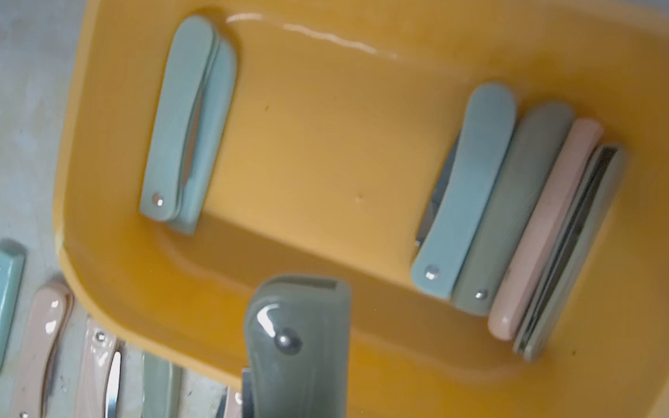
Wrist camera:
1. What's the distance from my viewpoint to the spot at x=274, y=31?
19.8 centimeters
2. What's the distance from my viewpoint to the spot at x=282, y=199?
21.0 centimeters
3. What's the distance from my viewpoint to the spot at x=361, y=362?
19.9 centimeters
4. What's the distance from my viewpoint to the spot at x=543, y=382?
19.5 centimeters
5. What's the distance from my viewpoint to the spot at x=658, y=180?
17.1 centimeters
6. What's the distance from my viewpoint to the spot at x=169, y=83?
18.4 centimeters
